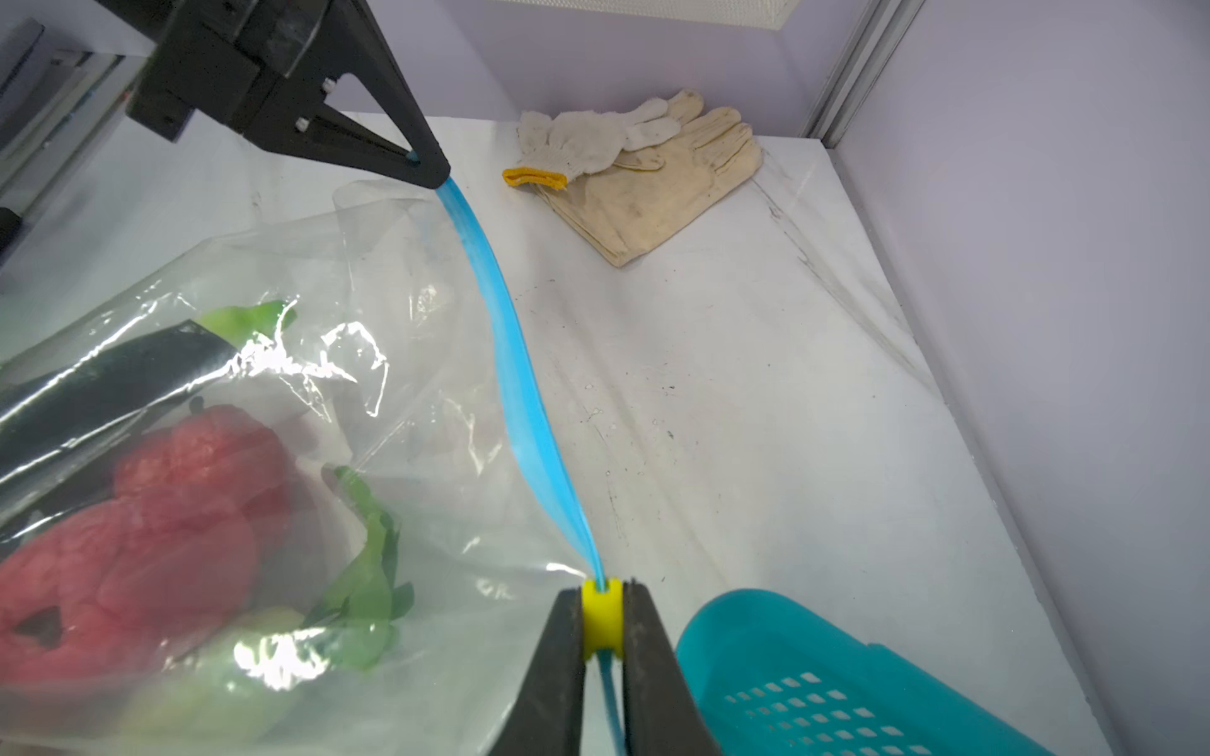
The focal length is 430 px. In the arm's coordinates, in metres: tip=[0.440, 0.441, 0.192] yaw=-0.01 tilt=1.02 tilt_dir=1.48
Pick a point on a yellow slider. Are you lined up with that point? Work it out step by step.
Yellow slider: pixel (602, 622)
Where the gripper would land, going straight down: (592, 607)
Error right in the image: about 0.001 m
Error up in the image: about -0.003 m
Image right, in the arm's axes = (cos(yaw), sin(yaw)) = (cos(-0.01), sin(-0.01)) = (1.000, -0.010)
Image up, in the arm's axes = (-sin(yaw), cos(yaw)) = (0.010, 1.000)
Move = error right * image right + error up * image up = 0.001 * (1.000, -0.010) + (-0.003) * (0.010, 1.000) = (0.001, -0.003) m
Target = tip + move = (0.440, 0.441) + (0.001, -0.003) = (0.441, 0.438) m
Distance to move = sqrt(0.001^2 + (-0.003)^2) = 0.003 m
Lined up (within 0.02 m)? 0.003 < 0.02, so yes
